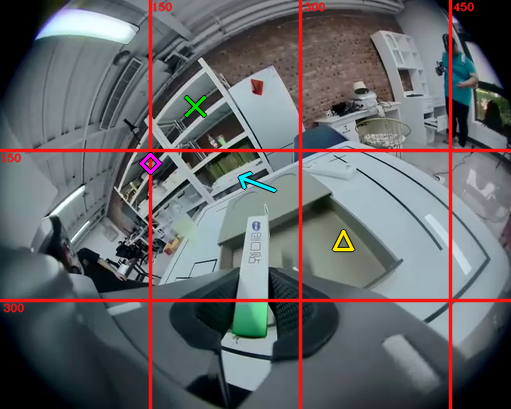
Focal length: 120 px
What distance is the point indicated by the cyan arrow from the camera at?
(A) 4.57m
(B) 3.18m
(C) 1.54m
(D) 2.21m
C
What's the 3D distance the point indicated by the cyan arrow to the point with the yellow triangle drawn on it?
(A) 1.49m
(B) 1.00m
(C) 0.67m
A
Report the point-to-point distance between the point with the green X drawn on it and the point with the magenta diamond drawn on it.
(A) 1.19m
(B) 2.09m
A
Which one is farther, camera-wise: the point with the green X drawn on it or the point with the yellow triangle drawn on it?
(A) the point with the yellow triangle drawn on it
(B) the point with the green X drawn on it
B
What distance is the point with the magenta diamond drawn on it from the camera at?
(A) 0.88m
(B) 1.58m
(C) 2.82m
B
